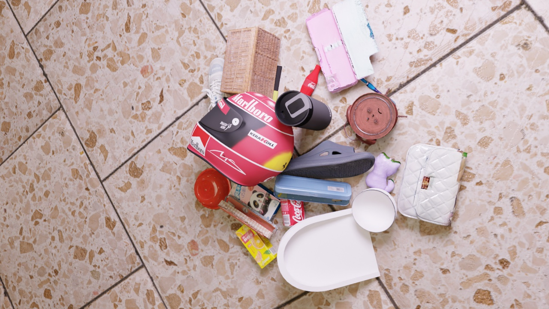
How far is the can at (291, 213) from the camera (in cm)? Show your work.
Edges: (290, 199), (290, 227)
True size ≈ 7.8 cm
Apparent size = 227 − 199 = 28 px
Focal length ≈ 390 px
Distance from the camera = focal length × true size ÷ apparent size = 390 × 7.8 ÷ 28 = 108.6 cm
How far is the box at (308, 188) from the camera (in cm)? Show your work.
Edges: (274, 185), (351, 195)
True size ≈ 21.2 cm
Apparent size = √((351 − 274)² + (195 − 185)²) = 78 px
Distance from the camera = focal length × true size ÷ apparent size = 390 × 21.2 ÷ 78 = 106.0 cm
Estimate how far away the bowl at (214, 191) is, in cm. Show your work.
Edges: (221, 174), (201, 204)
True size ≈ 11.2 cm
Apparent size = √((221 − 201)² + (204 − 174)²) = 36 px
Distance from the camera = focal length × true size ÷ apparent size = 390 × 11.2 ÷ 36 = 121.3 cm
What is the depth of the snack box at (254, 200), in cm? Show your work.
Edges: (230, 183), (276, 213)
True size ≈ 16.2 cm
Apparent size = √((276 − 230)² + (213 − 183)²) = 55 px
Distance from the camera = focal length × true size ÷ apparent size = 390 × 16.2 ÷ 55 = 114.9 cm
